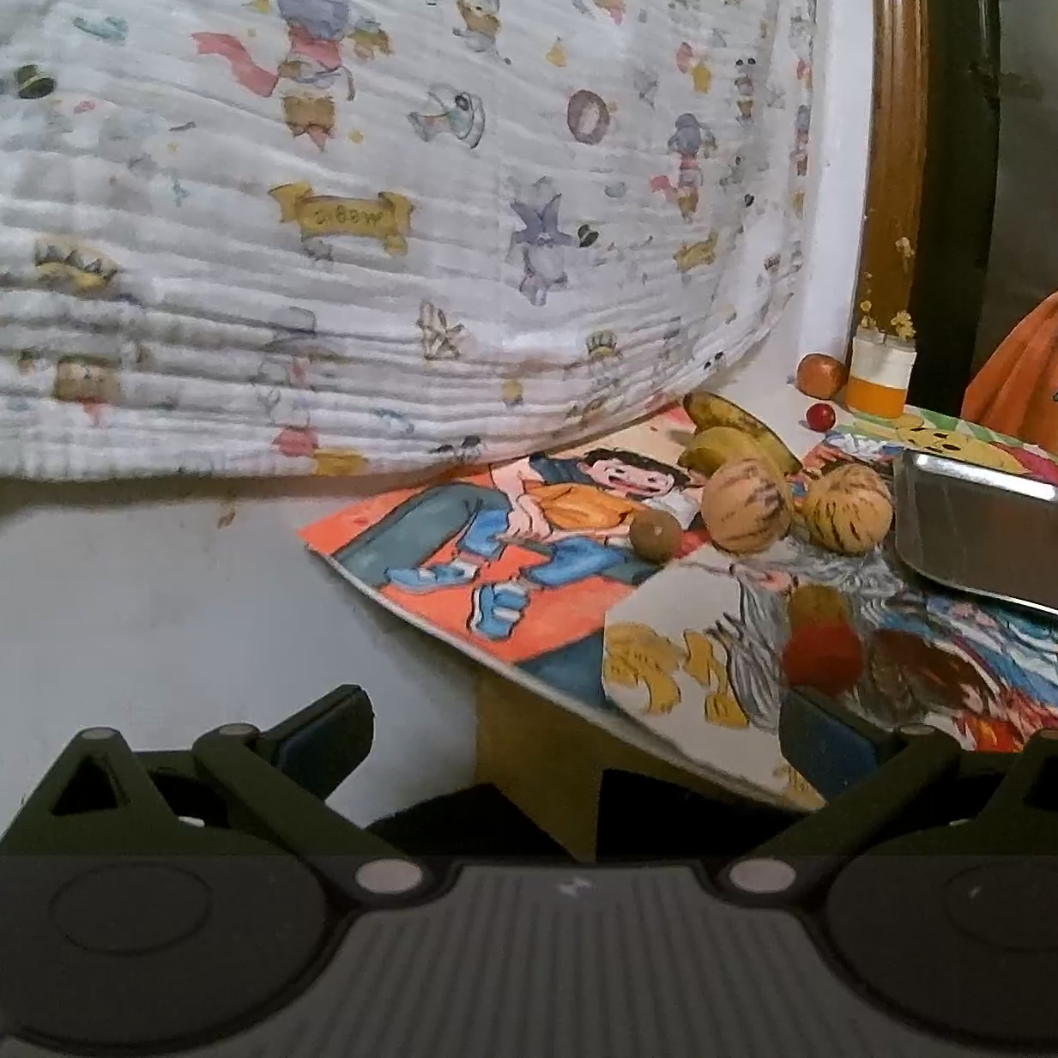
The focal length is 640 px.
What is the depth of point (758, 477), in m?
0.324
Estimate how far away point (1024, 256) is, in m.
0.767
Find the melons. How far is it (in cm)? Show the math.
Position in the image: (746, 505)
Opposite edges: (710, 477), (774, 541)
Apparent size = sqrt((774 - 710)^2 + (541 - 477)^2) = 91 px
True size: about 4.9 cm
Depth = focal length * true size / apparent size = 640 * 4.9 / 91 = 34.5 cm
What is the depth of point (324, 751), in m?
0.108
